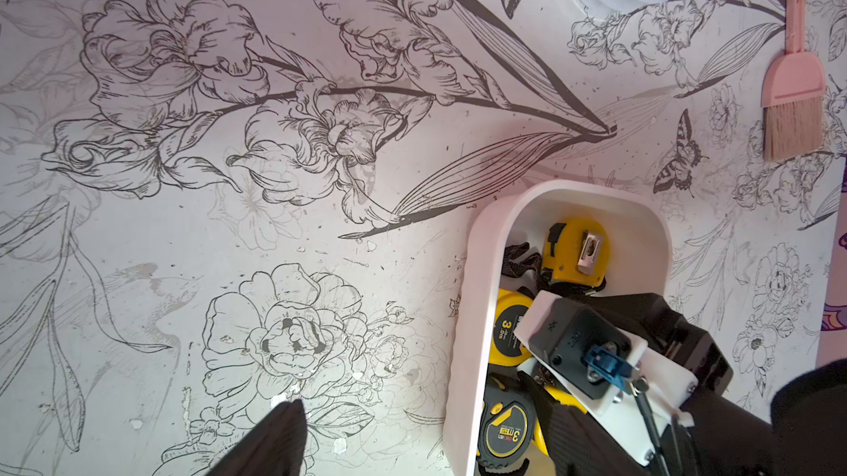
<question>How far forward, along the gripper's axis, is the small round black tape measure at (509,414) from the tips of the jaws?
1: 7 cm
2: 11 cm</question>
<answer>2</answer>
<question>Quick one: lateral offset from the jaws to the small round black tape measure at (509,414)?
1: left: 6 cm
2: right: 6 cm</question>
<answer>2</answer>
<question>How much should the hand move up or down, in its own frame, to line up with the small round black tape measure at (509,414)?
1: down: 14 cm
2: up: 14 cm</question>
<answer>1</answer>
